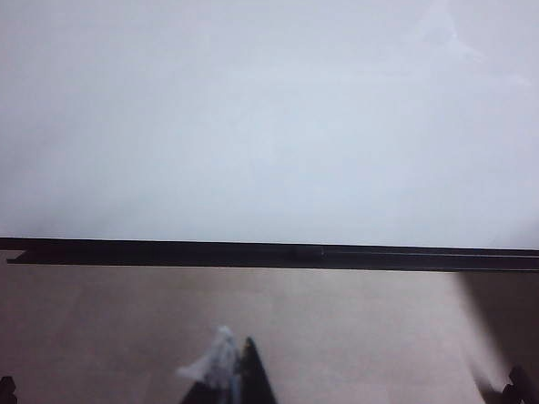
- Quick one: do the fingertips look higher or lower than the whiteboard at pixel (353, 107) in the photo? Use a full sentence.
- The fingertips are lower in the photo.
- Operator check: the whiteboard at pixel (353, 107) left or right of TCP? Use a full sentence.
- The side of the gripper that the whiteboard at pixel (353, 107) is on is the right.
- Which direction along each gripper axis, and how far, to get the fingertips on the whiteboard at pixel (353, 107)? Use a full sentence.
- The hand-frame displacement from the fingertips to the whiteboard at pixel (353, 107) is 3.2 in to the right, 1.9 in down and 13.0 in forward.
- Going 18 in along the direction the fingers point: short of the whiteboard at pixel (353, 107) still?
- No
